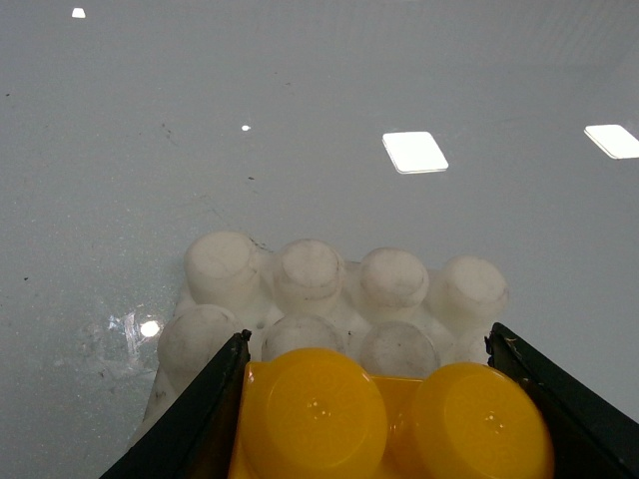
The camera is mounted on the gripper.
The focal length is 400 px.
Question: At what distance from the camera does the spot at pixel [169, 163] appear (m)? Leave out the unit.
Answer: 0.205

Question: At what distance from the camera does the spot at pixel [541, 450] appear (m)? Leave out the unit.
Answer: 0.070

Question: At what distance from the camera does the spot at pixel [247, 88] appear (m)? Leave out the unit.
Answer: 0.258

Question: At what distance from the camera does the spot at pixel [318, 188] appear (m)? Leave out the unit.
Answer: 0.207

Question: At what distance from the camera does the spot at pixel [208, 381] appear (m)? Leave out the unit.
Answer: 0.081

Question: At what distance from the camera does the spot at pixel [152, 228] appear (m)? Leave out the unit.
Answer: 0.178

